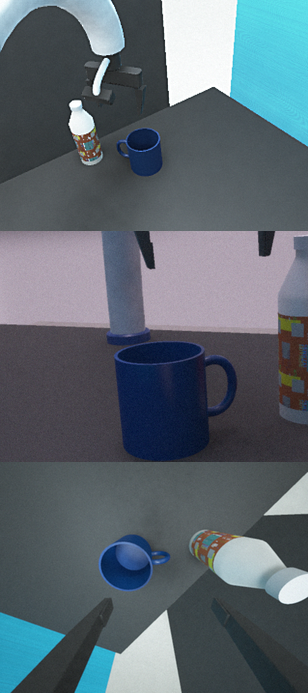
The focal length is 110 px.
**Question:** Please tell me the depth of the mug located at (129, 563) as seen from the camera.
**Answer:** 0.28 metres

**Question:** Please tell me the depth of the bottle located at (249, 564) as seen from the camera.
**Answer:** 0.12 metres

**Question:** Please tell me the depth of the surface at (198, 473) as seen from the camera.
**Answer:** 0.21 metres

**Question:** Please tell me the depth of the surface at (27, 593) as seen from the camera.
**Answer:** 0.32 metres

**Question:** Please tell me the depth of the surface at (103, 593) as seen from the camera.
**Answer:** 0.32 metres

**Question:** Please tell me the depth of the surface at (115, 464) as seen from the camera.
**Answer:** 0.20 metres

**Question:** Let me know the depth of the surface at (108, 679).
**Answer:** 0.46 metres

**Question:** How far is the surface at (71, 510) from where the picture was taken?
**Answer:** 0.23 metres

